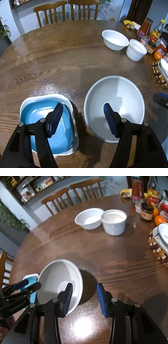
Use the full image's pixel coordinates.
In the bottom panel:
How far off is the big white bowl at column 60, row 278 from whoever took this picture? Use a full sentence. From the lens, the big white bowl at column 60, row 278 is about 8.6 in away.
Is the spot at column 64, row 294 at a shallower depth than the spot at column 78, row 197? yes
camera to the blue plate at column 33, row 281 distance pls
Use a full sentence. The blue plate at column 33, row 281 is at a depth of 9.9 in.
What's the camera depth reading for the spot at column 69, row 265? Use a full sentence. Along the camera's viewing axis, the spot at column 69, row 265 is 7.4 in out.
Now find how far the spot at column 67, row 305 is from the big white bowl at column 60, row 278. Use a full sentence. The big white bowl at column 60, row 278 and the spot at column 67, row 305 sit about 5.8 in from each other.
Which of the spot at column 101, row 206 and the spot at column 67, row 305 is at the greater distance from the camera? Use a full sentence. Of the spot at column 101, row 206 and the spot at column 67, row 305, the more remote from the camera is the spot at column 101, row 206.
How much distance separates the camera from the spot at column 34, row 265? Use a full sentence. Along the camera's viewing axis, the spot at column 34, row 265 is 12.4 in out.
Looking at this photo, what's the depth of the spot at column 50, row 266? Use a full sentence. The spot at column 50, row 266 has a depth from the camera of 8.0 in.
